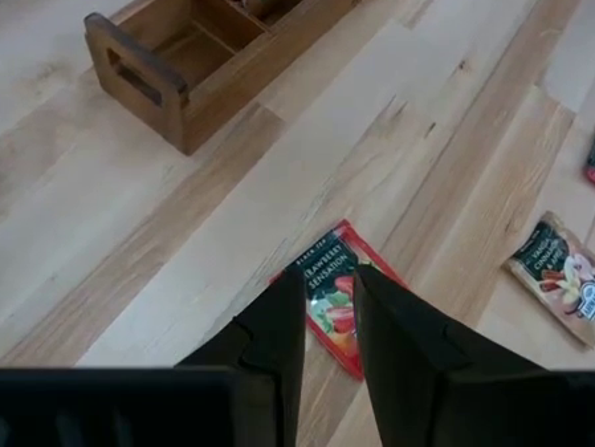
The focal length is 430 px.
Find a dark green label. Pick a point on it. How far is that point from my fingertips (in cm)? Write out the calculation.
Where the fingertips would meet: pixel (332, 287), depth ≈ 11.0 cm
Dark green label: pixel (542, 255), depth ≈ 29.4 cm
Forward = object depth - fingertip depth = 29.4 - 11.0 = 18.4 cm
Right of the fingertips ≈ 16.2 cm
Down from the fingertips ≈ 1.0 cm
Total distance = √(forward² + right² + down²) = √(18.4² + 16.2² + 1.0²) = 24.5 cm
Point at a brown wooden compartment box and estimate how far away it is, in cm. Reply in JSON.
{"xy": [188, 56], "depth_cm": 30.1}
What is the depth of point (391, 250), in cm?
28.0
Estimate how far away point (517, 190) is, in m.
0.32
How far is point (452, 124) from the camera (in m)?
0.33
